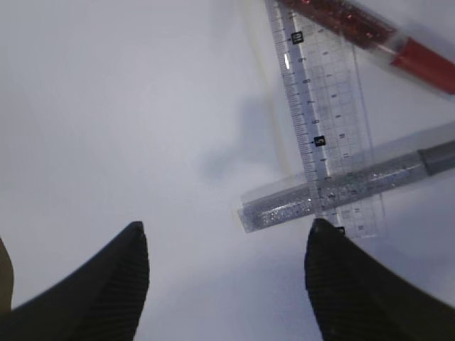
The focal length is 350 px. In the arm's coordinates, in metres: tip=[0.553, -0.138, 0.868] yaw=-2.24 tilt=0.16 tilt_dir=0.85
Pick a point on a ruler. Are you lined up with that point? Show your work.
Ruler: pixel (318, 62)
Where the gripper would land: (245, 146)
Error right in the image ≈ 0.033 m
Error up in the image ≈ 0.047 m
Image right, in the arm's axes = (cos(yaw), sin(yaw)) = (cos(-2.24), sin(-2.24)) = (-0.620, -0.784)
Image up, in the arm's axes = (-sin(yaw), cos(yaw)) = (0.784, -0.620)
Move = error right × image right + error up × image up = 0.033 × (-0.620, -0.784) + 0.047 × (0.784, -0.620) = (0.016, -0.055) m
Goal = tip + move = (0.553, -0.138) + (0.016, -0.055) = (0.569, -0.193) m
Length of the move = √(0.016² + (-0.055)²) = 0.057 m
Lined up (within 0.02 m)? 0.057 ≥ 0.02, so no
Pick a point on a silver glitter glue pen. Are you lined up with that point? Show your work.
Silver glitter glue pen: pixel (283, 206)
Where the gripper would land: (245, 146)
Error right in the image ≈ 0.022 m
Error up in the image ≈ -0.027 m
Image right, in the arm's axes = (cos(yaw), sin(yaw)) = (cos(-2.24), sin(-2.24)) = (-0.620, -0.784)
Image up, in the arm's axes = (-sin(yaw), cos(yaw)) = (0.784, -0.620)
Move = error right × image right + error up × image up = 0.022 × (-0.620, -0.784) + (-0.027) × (0.784, -0.620) = (-0.035, -0.001) m
Goal = tip + move = (0.553, -0.138) + (-0.035, -0.001) = (0.518, -0.139) m
Length of the move = √((-0.035)² + (-0.001)²) = 0.035 m
Lined up (within 0.02 m)? 0.035 ≥ 0.02, so no
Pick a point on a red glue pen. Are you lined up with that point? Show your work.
Red glue pen: pixel (362, 28)
Where the gripper would land: (245, 146)
Error right in the image ≈ 0.051 m
Error up in the image ≈ 0.061 m
Image right, in the arm's axes = (cos(yaw), sin(yaw)) = (cos(-2.24), sin(-2.24)) = (-0.620, -0.784)
Image up, in the arm's axes = (-sin(yaw), cos(yaw)) = (0.784, -0.620)
Move = error right × image right + error up × image up = 0.051 × (-0.620, -0.784) + 0.061 × (0.784, -0.620) = (0.016, -0.078) m
Goal = tip + move = (0.553, -0.138) + (0.016, -0.078) = (0.569, -0.216) m
Length of the move = √(0.016² + (-0.078)²) = 0.080 m
Lined up (within 0.02 m)? 0.080 ≥ 0.02, so no
